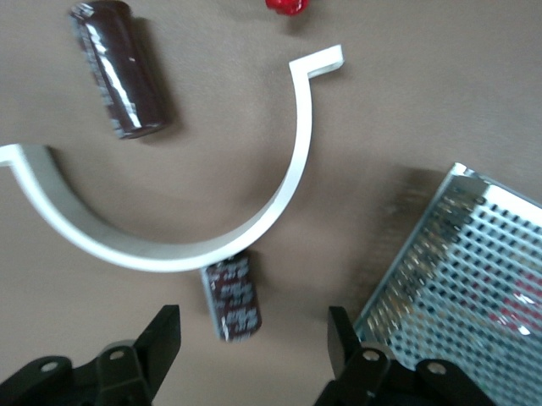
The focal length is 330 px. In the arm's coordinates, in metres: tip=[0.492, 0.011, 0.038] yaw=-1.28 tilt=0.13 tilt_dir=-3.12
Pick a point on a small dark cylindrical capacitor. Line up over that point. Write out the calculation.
Small dark cylindrical capacitor: pixel (231, 299)
Going straight down, the gripper lands at: (257, 301)
Gap right in the picture ~ -0.014 m
Gap up in the picture ~ 0.006 m
Picture right, in the arm's axes = (cos(yaw), sin(yaw)) = (cos(-1.28), sin(-1.28)) = (0.287, -0.958)
Picture up, in the arm's axes = (-sin(yaw), cos(yaw)) = (0.958, 0.287)
Move = gap right * picture right + gap up * picture up = -0.014 * (0.287, -0.958) + 0.006 * (0.958, 0.287) = (0.002, 0.015) m
New position = tip + move = (0.492, 0.011) + (0.002, 0.015) = (0.494, 0.026) m
Distance to move = sqrt(0.002**2 + 0.015**2) = 0.015 m
Lined up to begin with (within 0.02 m)? 0.015 < 0.02, so yes
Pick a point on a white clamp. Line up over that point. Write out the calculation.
White clamp: pixel (169, 246)
Going straight down, the gripper lands at: (257, 301)
Gap right in the picture ~ -0.055 m
Gap up in the picture ~ 0.030 m
Picture right, in the arm's axes = (cos(yaw), sin(yaw)) = (cos(-1.28), sin(-1.28)) = (0.287, -0.958)
Picture up, in the arm's axes = (-sin(yaw), cos(yaw)) = (0.958, 0.287)
Move = gap right * picture right + gap up * picture up = -0.055 * (0.287, -0.958) + 0.030 * (0.958, 0.287) = (0.013, 0.061) m
New position = tip + move = (0.492, 0.011) + (0.013, 0.061) = (0.505, 0.072) m
Distance to move = sqrt(0.013**2 + 0.061**2) = 0.062 m
Lined up to begin with (within 0.02 m)? 0.062 >= 0.02, so no
